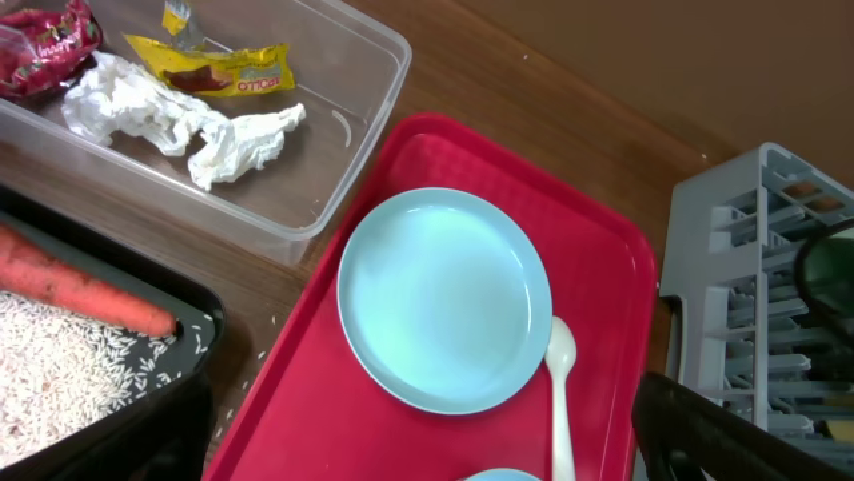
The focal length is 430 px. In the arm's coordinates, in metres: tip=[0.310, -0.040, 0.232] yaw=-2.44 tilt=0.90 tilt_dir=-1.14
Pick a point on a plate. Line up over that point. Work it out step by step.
Plate: at (446, 294)
Where the gripper would land: (314, 413)
Error right in the picture: about 0.100 m
Error up in the picture: about 0.095 m
Picture right, in the arm's axes = (cos(yaw), sin(yaw)) = (cos(-2.44), sin(-2.44)) = (-0.764, -0.645)
Picture up, in the arm's axes = (-sin(yaw), cos(yaw)) = (0.645, -0.764)
Move = error right * picture right + error up * picture up = 0.100 * (-0.764, -0.645) + 0.095 * (0.645, -0.764) = (-0.015, -0.137) m
Goal = tip + move = (0.310, -0.040) + (-0.015, -0.137) = (0.295, -0.177) m
Distance to move = sqrt((-0.015)^2 + (-0.137)^2) = 0.138 m
Lined up before the move (within 0.02 m)? 0.138 >= 0.02, so no
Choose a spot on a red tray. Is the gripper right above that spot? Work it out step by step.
Red tray: at (322, 428)
Where the gripper would land: (314, 413)
Error right in the picture: about 0.007 m
Error up in the picture: about -0.010 m
Picture right, in the arm's axes = (cos(yaw), sin(yaw)) = (cos(-2.44), sin(-2.44)) = (-0.764, -0.645)
Picture up, in the arm's axes = (-sin(yaw), cos(yaw)) = (0.645, -0.764)
Move = error right * picture right + error up * picture up = 0.007 * (-0.764, -0.645) + (-0.010) * (0.645, -0.764) = (-0.012, 0.003) m
Goal = tip + move = (0.310, -0.040) + (-0.012, 0.003) = (0.298, -0.037) m
Distance to move = sqrt((-0.012)^2 + 0.003^2) = 0.012 m
Lined up (within 0.02 m)? 0.012 < 0.02, so yes
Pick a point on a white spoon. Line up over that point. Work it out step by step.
White spoon: at (562, 353)
Where the gripper would land: (314, 413)
Error right in the picture: about 0.204 m
Error up in the picture: about 0.051 m
Picture right, in the arm's axes = (cos(yaw), sin(yaw)) = (cos(-2.44), sin(-2.44)) = (-0.764, -0.645)
Picture up, in the arm's axes = (-sin(yaw), cos(yaw)) = (0.645, -0.764)
Move = error right * picture right + error up * picture up = 0.204 * (-0.764, -0.645) + 0.051 * (0.645, -0.764) = (-0.123, -0.171) m
Goal = tip + move = (0.310, -0.040) + (-0.123, -0.171) = (0.187, -0.211) m
Distance to move = sqrt((-0.123)^2 + (-0.171)^2) = 0.211 m
Lined up before the move (within 0.02 m)? 0.211 >= 0.02, so no
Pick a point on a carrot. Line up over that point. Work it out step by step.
Carrot: at (36, 275)
Where the gripper would land: (314, 413)
Error right in the picture: about -0.176 m
Error up in the picture: about 0.074 m
Picture right, in the arm's axes = (cos(yaw), sin(yaw)) = (cos(-2.44), sin(-2.44)) = (-0.764, -0.645)
Picture up, in the arm's axes = (-sin(yaw), cos(yaw)) = (0.645, -0.764)
Move = error right * picture right + error up * picture up = -0.176 * (-0.764, -0.645) + 0.074 * (0.645, -0.764) = (0.182, 0.057) m
Goal = tip + move = (0.310, -0.040) + (0.182, 0.057) = (0.492, 0.017) m
Distance to move = sqrt(0.182^2 + 0.057^2) = 0.191 m
Lined up before the move (within 0.02 m)? 0.191 >= 0.02, so no
